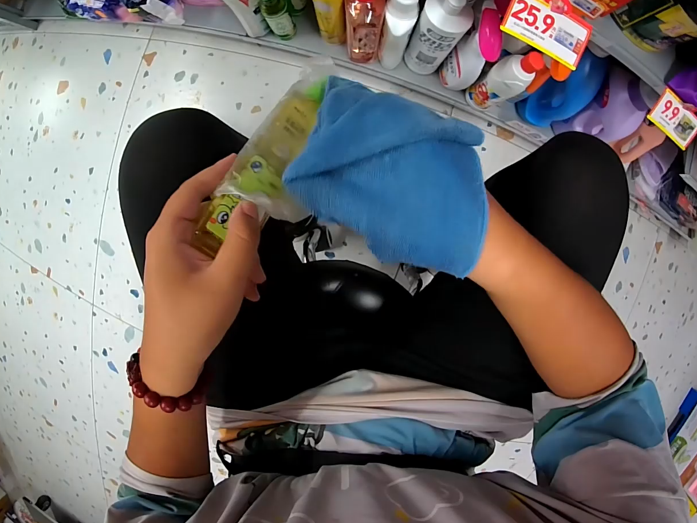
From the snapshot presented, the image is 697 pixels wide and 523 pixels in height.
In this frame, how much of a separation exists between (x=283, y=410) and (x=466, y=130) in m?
0.309

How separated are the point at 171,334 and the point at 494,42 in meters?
0.514

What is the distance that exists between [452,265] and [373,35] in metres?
0.465

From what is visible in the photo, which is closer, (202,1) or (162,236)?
(162,236)

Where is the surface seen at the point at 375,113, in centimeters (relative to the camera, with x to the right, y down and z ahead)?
(1.6, -8.1, 18.3)

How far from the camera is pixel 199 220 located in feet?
0.752

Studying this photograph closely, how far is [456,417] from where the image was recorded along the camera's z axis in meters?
0.340

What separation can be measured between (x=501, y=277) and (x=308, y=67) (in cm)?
25.7

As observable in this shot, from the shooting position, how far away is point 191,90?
705 millimetres

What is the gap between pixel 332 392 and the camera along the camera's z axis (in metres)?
0.347

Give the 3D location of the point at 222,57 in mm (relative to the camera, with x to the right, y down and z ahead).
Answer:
(-293, -479, 693)

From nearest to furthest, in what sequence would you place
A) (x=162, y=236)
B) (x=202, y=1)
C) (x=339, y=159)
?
(x=339, y=159) → (x=162, y=236) → (x=202, y=1)

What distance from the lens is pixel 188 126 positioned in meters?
0.304

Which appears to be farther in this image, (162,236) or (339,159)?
(162,236)

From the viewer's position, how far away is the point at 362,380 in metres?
0.355

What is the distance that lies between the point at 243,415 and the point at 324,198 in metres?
0.279

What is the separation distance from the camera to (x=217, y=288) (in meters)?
0.206

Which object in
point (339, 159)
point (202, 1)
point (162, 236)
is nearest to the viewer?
point (339, 159)

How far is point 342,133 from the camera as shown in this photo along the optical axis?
0.186 metres

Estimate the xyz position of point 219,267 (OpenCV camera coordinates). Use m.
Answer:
(-0.079, 0.004, 0.209)

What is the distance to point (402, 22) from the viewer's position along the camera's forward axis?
0.431 meters

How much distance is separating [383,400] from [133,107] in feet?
2.826
